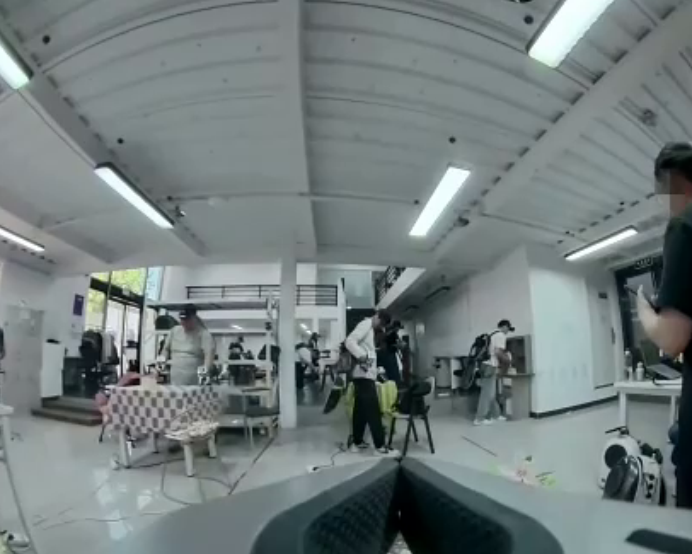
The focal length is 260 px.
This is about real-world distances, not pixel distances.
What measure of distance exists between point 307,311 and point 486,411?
13.421 feet

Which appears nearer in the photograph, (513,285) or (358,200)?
(358,200)

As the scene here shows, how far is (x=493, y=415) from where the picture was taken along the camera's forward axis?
3.127 meters

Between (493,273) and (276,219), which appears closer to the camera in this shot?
(276,219)

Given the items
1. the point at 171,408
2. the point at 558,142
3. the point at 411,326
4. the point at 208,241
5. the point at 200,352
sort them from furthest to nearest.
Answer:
the point at 411,326
the point at 208,241
the point at 200,352
the point at 171,408
the point at 558,142

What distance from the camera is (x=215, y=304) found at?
3.887m

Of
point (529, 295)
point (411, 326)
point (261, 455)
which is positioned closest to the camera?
point (261, 455)

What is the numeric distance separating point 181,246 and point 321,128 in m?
3.207

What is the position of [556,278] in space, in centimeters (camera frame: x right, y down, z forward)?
(347.0, -13.8, 344.7)

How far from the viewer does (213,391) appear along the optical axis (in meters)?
2.548

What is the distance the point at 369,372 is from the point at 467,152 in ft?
8.000

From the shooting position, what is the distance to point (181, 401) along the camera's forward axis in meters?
2.003

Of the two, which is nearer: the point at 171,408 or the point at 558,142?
the point at 558,142

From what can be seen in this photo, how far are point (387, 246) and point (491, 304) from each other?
2.172m

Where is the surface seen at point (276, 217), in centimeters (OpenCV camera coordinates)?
(-93.1, -81.3, 356.0)

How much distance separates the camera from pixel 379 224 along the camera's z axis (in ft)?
12.227

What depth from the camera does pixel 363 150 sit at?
95.87 inches

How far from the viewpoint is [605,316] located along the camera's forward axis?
10.876 ft

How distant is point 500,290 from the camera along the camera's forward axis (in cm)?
401.8

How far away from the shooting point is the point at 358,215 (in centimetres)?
356.2

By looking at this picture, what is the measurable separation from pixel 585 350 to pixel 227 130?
5771 mm

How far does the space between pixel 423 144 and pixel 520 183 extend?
1075 millimetres

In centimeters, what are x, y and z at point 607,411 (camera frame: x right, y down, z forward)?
(403.7, 190.8, 231.8)
